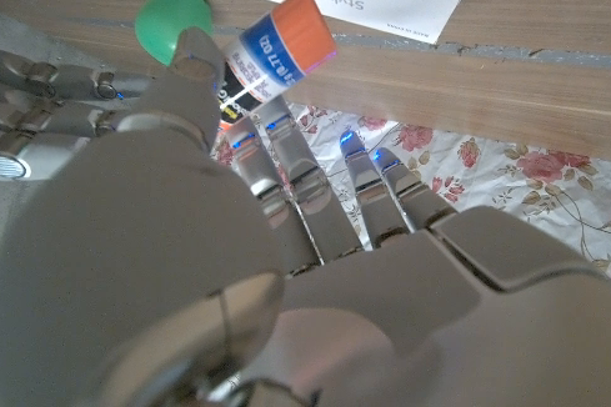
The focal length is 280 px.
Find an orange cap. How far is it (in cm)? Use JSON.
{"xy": [300, 24], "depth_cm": 10.5}
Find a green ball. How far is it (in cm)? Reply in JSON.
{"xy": [175, 11], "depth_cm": 26.6}
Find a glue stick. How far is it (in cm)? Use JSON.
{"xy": [284, 46], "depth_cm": 10.8}
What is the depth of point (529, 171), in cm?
44.5
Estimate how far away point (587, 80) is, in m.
0.250
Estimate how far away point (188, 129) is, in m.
0.072
